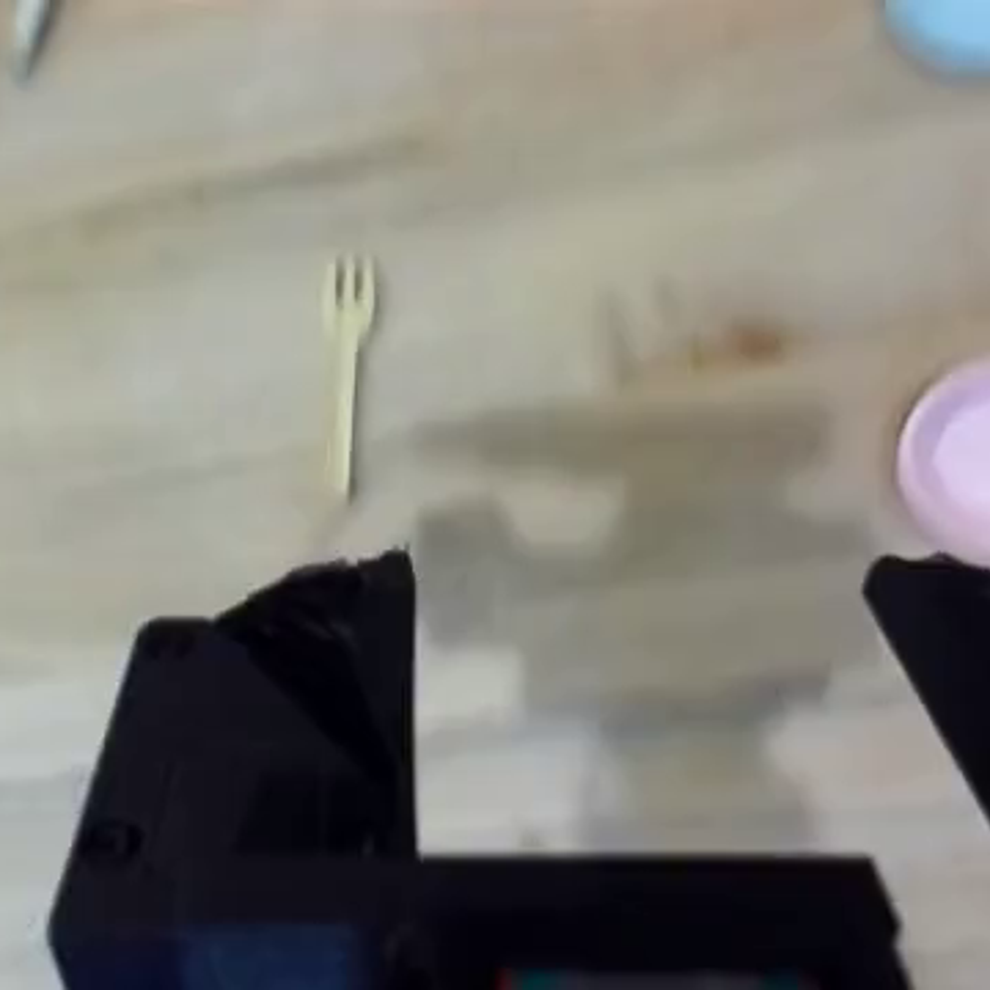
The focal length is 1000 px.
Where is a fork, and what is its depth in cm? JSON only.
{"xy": [353, 270], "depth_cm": 46.9}
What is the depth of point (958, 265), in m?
0.427
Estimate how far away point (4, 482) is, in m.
0.495
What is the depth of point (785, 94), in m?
0.441
